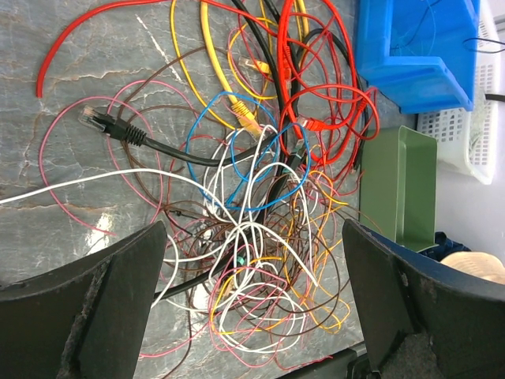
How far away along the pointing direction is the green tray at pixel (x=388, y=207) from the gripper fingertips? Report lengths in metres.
0.188 metres
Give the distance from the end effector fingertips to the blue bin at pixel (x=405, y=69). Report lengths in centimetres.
39.0 centimetres
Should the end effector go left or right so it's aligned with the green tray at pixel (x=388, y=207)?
Right
